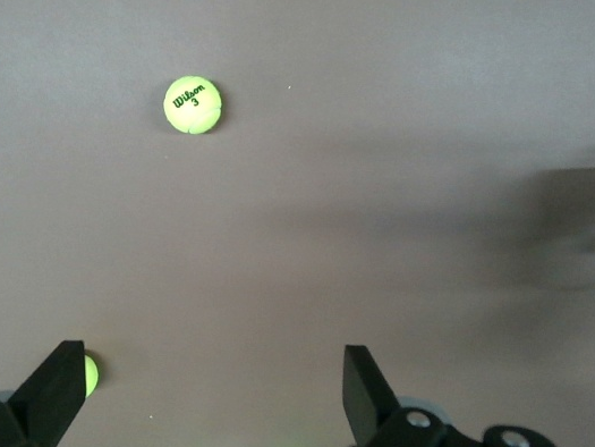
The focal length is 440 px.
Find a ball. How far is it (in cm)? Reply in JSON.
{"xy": [192, 102], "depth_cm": 50.6}
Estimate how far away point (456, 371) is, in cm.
65.3
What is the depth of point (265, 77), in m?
0.557
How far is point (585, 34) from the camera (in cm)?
54.4
